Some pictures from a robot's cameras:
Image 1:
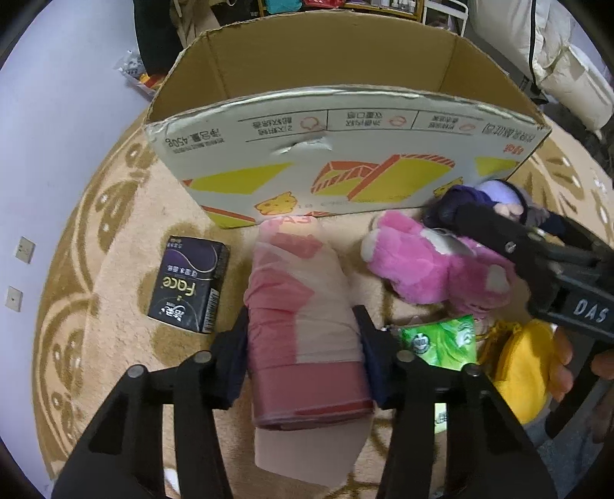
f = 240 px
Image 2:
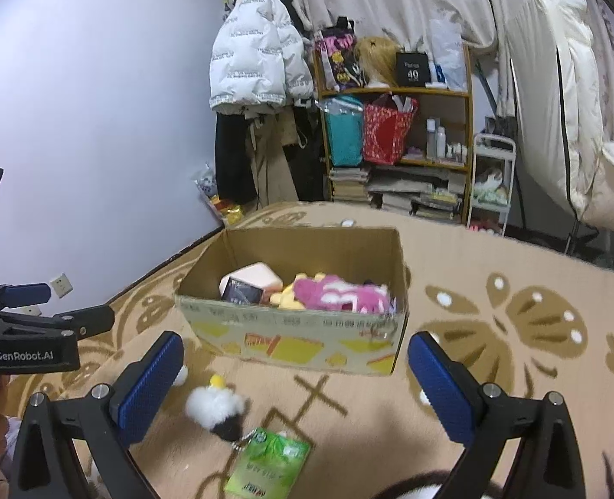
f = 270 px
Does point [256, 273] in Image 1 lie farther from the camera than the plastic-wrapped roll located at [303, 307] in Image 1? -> yes
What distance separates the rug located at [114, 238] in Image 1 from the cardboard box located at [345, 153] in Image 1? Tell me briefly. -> About 222 mm apart.
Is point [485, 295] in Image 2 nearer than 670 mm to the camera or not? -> yes
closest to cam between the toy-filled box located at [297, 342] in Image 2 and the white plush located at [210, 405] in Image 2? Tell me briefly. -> It's the white plush.
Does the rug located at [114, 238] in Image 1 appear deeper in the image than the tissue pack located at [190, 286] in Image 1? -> yes
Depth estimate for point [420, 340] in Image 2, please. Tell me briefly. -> Maybe 97 mm.
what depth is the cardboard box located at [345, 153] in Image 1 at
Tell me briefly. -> I'd say 108 mm.
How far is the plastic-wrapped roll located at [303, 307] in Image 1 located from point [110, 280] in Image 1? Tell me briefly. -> About 188 mm.
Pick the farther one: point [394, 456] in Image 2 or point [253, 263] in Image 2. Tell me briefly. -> I'd go with point [253, 263] in Image 2.
